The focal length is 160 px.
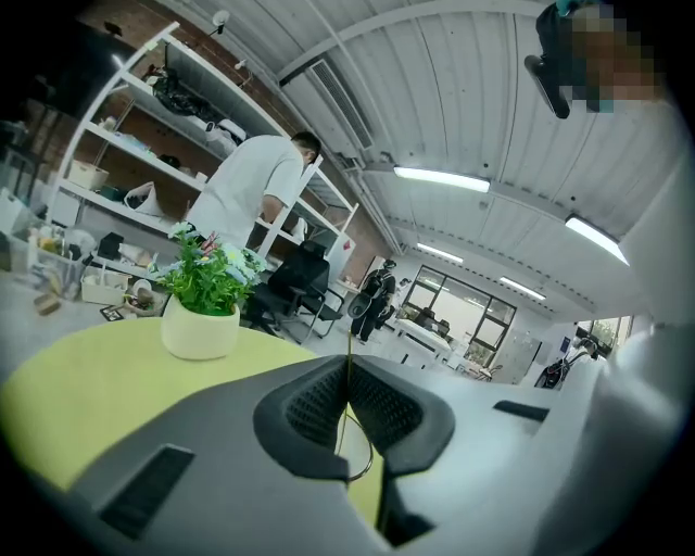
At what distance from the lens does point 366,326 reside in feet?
10.17

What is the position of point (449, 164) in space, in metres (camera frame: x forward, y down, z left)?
(1.922, -1.631, -1.512)

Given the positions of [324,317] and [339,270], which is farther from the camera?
[339,270]

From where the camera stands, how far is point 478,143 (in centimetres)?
134.4

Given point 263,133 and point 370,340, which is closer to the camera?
point 263,133

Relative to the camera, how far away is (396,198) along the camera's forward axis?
3.53 meters

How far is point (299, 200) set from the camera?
183.0 centimetres

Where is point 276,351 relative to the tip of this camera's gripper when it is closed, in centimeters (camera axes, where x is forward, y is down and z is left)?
(23.3, 12.2, 16.9)

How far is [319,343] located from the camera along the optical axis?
2.21 metres

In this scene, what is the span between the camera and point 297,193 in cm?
173.7

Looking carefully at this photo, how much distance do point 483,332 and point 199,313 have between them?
6598mm

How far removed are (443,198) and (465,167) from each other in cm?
90.1

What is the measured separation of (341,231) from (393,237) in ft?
8.82

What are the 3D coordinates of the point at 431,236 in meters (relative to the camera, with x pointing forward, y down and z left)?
(3.975, -1.022, -2.237)

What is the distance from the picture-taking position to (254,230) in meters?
2.16

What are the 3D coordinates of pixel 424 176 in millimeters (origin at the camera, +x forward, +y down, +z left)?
(1927, -1347, -1060)

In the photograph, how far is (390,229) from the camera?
4.50 meters

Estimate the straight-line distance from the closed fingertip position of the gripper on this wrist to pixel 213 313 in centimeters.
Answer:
24.6

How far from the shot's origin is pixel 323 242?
2.77 m

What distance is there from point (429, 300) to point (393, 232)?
249.6cm

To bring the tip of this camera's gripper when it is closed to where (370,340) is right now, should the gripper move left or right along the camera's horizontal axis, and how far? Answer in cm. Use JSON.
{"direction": "right", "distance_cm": 54.0}

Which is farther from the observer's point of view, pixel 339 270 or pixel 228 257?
pixel 339 270

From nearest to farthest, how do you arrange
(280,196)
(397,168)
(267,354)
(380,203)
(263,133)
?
(267,354) < (280,196) < (263,133) < (397,168) < (380,203)

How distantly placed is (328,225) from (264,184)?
1753 millimetres

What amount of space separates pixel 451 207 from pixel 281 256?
3329 millimetres

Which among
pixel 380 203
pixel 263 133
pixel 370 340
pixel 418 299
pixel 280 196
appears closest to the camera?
pixel 280 196

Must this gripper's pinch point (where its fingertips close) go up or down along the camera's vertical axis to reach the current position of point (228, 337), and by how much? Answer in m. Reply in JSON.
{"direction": "down", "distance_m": 0.051}
